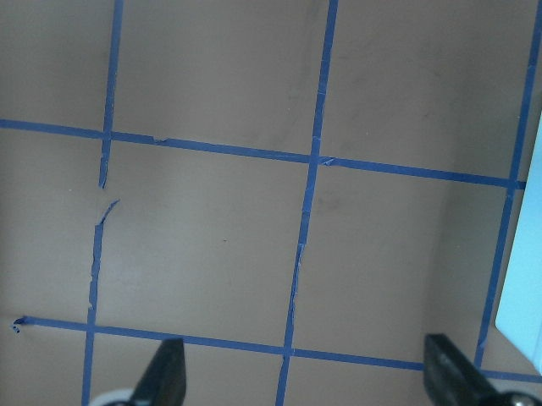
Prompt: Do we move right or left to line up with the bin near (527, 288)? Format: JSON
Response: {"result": "right"}

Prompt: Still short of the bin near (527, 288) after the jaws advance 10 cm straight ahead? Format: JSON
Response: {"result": true}

